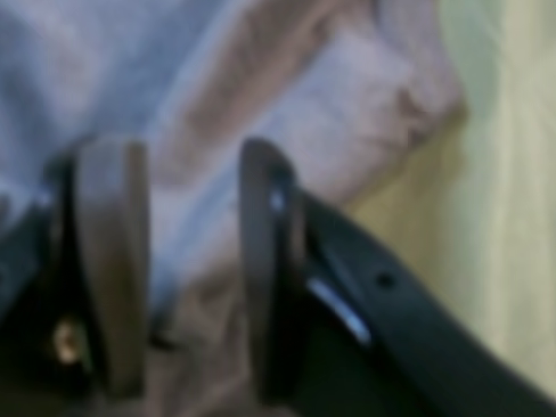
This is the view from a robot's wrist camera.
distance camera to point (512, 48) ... 27.7cm
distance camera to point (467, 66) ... 27.2cm
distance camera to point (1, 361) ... 6.9cm
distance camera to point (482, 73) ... 27.2cm
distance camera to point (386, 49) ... 24.0cm
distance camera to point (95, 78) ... 22.8cm
